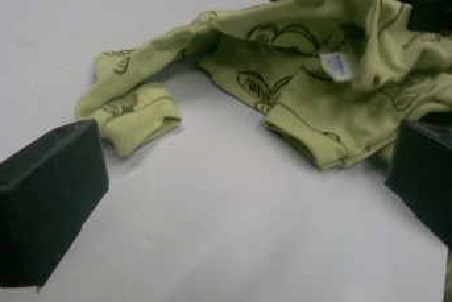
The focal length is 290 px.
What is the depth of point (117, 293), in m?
0.12
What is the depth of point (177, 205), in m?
0.16
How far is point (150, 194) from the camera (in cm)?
16.4
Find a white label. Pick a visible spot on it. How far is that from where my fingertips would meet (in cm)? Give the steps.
Where the fingertips would meet: at (246, 135), depth ~ 10.8 cm
White label: at (335, 65), depth ~ 21.6 cm
Forward = object depth - fingertip depth = 21.6 - 10.8 = 10.8 cm
Right of the fingertips ~ 7.2 cm
Down from the fingertips ~ -5.8 cm
Total distance = sqrt(forward**2 + right**2 + down**2) = sqrt(10.8**2 + 7.2**2 + (-5.8)**2) = 14.2 cm
